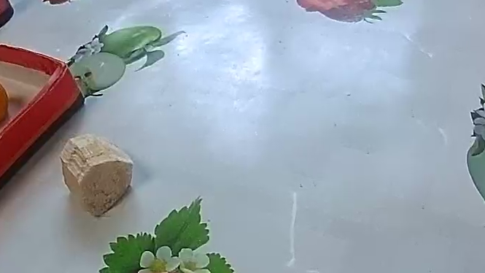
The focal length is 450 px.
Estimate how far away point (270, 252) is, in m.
0.177
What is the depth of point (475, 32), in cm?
22.9
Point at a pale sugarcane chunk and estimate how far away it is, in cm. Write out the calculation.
Location: (97, 169)
Edges: (67, 142), (121, 197)
Span in the image = sqrt((121 - 67)**2 + (197 - 142)**2) = 77 px
Physical span ~ 3.7 cm
Distance from the camera = focal length * physical span / span in the image = 450 * 3.7 / 77 = 21.6 cm
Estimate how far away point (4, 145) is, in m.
0.229
